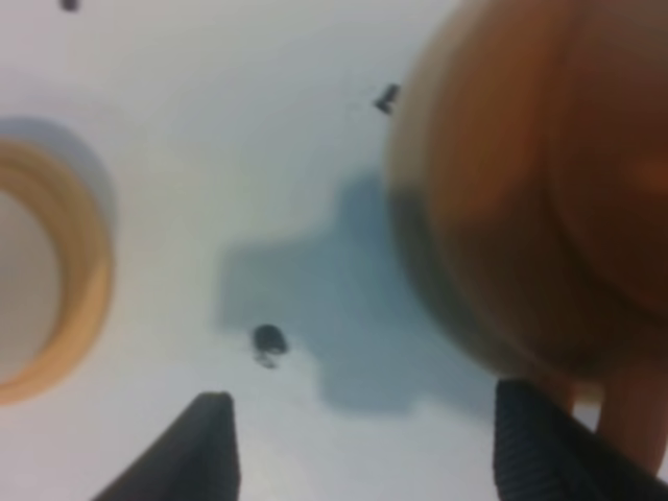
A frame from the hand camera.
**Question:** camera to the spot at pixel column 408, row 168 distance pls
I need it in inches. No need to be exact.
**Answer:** 6 in

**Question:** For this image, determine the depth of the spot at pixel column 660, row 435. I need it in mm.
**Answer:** 97 mm

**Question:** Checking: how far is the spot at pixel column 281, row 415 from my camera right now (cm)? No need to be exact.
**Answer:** 16 cm

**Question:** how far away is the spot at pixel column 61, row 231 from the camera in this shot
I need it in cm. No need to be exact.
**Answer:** 16 cm

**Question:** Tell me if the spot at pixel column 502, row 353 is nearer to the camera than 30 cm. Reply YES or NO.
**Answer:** YES

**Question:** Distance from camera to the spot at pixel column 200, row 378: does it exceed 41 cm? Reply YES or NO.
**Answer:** NO

